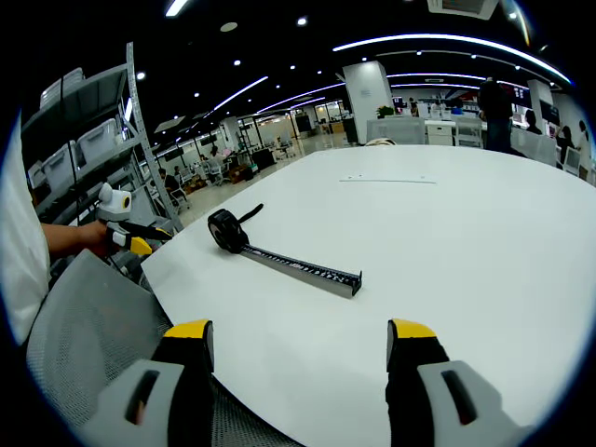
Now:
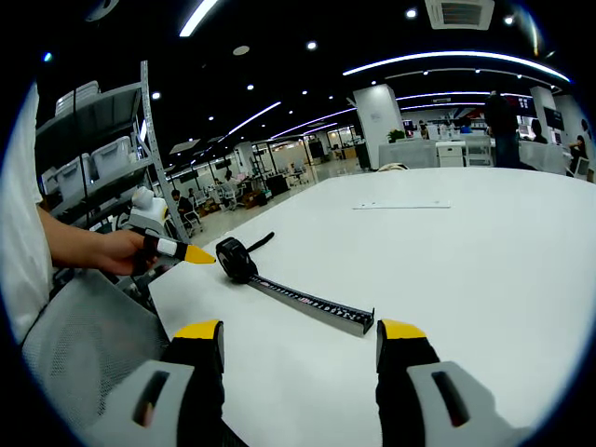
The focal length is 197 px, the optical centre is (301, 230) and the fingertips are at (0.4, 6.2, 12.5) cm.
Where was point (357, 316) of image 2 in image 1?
[346, 279]
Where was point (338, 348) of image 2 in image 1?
[329, 312]
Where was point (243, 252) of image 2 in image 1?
[235, 223]
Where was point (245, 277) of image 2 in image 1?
[237, 247]
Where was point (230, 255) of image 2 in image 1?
[222, 226]
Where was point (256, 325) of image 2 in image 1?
[250, 292]
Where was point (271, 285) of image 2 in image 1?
[263, 253]
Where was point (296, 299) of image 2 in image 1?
[287, 265]
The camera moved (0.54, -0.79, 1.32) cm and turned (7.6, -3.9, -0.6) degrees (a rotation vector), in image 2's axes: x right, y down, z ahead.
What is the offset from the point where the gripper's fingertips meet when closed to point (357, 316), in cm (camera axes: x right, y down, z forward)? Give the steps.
Same point in image 1: (346, 279)
Lens distortion: small
Without the rotation = (346, 279) rotated by (-7.6, 3.9, 0.6) degrees = (362, 310)
Parallax in y = 310 - 316 = -6 px, too small to triangulate
Estimated depth ≈ 20.6 cm
Right of the camera ≈ 6.5 cm
Down from the camera ≈ 10.0 cm
Offset = (right, down, depth) - fingertips = (6.5, 10.0, 20.6) - (0.4, 6.2, 12.5) = (6.1, 3.8, 8.1) cm
Between the fingers? no
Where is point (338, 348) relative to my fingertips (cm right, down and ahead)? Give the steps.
Same point in image 1: (329, 312)
Lens distortion: too large to triangulate
Estimated depth ≈ 18.7 cm
Right of the camera ≈ 4.1 cm
Down from the camera ≈ 13.1 cm
Offset = (right, down, depth) - fingertips = (4.1, 13.1, 18.7) - (0.4, 6.2, 12.5) = (3.7, 6.9, 6.2) cm
Between the fingers? no
